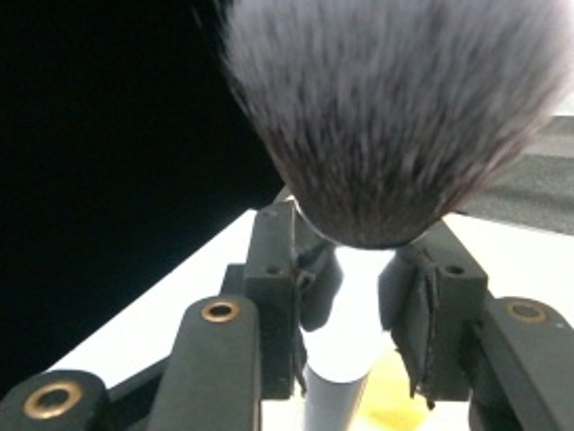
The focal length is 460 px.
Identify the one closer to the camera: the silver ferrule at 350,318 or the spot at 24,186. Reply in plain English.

The silver ferrule at 350,318 is the nearer one.

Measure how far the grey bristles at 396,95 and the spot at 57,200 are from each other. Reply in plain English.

Around 1111 millimeters.

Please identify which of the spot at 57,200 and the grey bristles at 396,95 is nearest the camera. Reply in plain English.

Looks like the grey bristles at 396,95.

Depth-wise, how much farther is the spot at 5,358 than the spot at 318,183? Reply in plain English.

Close to 981 millimeters.

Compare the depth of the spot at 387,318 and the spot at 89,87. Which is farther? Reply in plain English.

It would be the spot at 89,87.

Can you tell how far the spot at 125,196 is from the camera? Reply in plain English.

Its depth is about 1135 millimeters.

